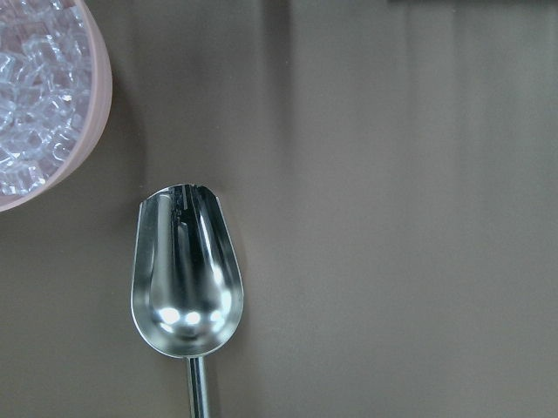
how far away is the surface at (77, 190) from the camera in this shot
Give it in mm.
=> approx. 373mm
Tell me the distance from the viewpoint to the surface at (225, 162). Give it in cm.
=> approx. 36.7cm
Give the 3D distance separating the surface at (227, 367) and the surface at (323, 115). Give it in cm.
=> approx. 25.7cm
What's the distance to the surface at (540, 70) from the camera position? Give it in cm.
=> approx. 35.1cm
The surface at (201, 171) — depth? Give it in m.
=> approx. 0.369m
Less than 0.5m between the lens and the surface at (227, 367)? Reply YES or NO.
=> YES
